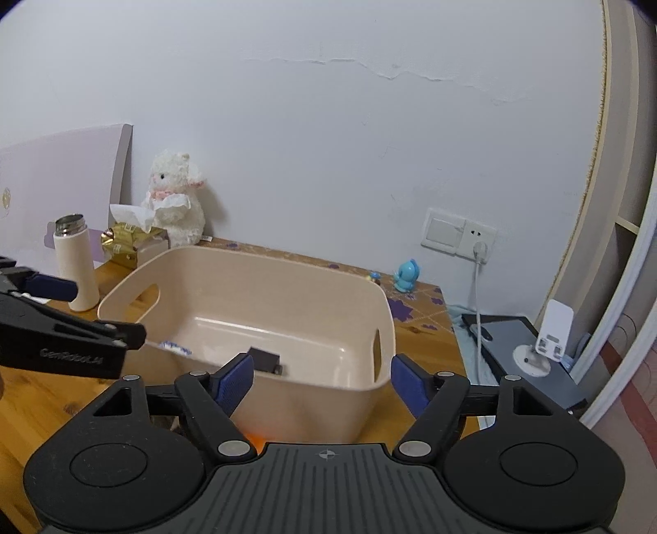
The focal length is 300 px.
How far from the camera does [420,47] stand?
1.559 ft

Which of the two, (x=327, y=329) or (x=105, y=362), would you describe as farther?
(x=327, y=329)

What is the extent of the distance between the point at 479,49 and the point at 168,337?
32.06 inches

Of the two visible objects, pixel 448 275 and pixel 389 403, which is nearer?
pixel 389 403

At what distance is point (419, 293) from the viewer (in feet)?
2.179

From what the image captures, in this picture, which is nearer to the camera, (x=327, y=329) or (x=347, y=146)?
(x=327, y=329)

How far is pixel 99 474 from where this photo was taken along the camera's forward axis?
0.129 ft

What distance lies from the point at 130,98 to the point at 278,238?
1.958ft

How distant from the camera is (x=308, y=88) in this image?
0.556 metres

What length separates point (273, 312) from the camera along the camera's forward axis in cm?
43.8

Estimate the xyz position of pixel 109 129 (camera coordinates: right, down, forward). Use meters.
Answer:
(-0.591, -0.437, 0.597)

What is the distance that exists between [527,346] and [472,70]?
2.050 feet

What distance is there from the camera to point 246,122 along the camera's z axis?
607mm

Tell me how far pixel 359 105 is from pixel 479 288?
1.706 feet

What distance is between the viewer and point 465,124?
54.1 cm

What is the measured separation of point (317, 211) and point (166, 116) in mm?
472

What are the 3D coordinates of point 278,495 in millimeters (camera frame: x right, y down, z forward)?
(-8, 36, 45)

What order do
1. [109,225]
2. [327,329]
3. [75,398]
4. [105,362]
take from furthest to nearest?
[109,225], [327,329], [75,398], [105,362]

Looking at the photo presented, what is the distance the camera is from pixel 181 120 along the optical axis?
61.6 cm

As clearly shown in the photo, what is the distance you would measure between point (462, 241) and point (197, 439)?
2.307 feet

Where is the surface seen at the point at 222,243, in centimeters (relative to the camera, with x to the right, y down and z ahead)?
(-25.7, -11.2, 72.5)

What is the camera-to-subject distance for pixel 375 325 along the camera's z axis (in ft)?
1.230

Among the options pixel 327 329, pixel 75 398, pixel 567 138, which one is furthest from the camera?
pixel 567 138
